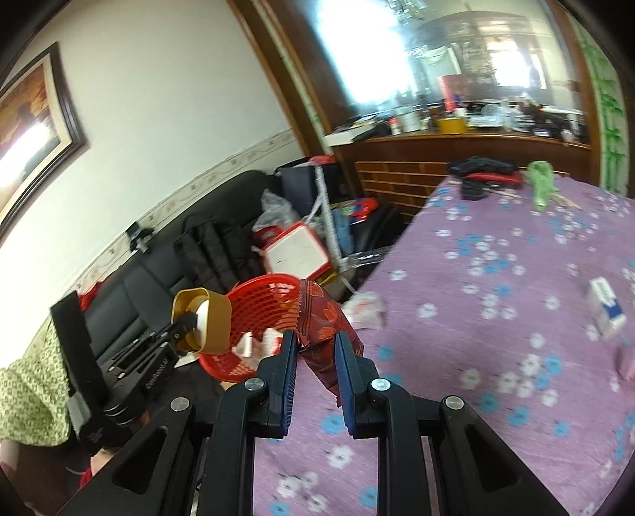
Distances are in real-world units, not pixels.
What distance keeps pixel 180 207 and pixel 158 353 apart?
128.7 cm

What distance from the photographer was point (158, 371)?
0.148m

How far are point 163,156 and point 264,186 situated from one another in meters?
0.629

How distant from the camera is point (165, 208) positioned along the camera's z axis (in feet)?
3.746

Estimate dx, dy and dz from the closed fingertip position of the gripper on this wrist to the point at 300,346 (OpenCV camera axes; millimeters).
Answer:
(-8, 1, -5)

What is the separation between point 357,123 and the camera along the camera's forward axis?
995 millimetres

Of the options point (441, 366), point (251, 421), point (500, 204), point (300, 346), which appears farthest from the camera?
point (500, 204)

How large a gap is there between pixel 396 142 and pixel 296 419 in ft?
3.259

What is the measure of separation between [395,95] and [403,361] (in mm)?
1147

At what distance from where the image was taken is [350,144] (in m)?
1.060

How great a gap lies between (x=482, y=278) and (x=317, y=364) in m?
0.293

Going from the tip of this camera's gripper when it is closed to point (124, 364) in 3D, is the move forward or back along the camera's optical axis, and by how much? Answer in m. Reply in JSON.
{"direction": "forward", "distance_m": 0.041}

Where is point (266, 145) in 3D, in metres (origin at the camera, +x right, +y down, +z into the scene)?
(-0.305, -0.847, 1.424)

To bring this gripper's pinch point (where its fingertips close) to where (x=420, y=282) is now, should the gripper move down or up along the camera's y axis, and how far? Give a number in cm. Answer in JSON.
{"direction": "up", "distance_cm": 2.4}

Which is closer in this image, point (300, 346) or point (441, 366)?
point (300, 346)

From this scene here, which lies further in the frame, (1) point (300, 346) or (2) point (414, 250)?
(2) point (414, 250)

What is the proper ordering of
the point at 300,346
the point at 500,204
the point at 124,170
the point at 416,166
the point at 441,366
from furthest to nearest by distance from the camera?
the point at 124,170
the point at 416,166
the point at 500,204
the point at 441,366
the point at 300,346

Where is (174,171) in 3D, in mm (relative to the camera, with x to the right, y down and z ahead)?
(-780, -578, 1125)

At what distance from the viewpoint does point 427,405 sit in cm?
6.5

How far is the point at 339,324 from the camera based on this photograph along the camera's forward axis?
0.440 feet

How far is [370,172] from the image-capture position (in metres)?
1.082

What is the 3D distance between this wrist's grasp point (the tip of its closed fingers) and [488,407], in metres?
0.203

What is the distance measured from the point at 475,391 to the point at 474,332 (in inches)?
3.07

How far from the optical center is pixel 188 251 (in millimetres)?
855

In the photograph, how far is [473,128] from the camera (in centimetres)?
60.1

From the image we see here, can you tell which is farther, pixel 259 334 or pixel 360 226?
pixel 360 226

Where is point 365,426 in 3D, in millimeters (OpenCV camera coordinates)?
(16, 45, 61)
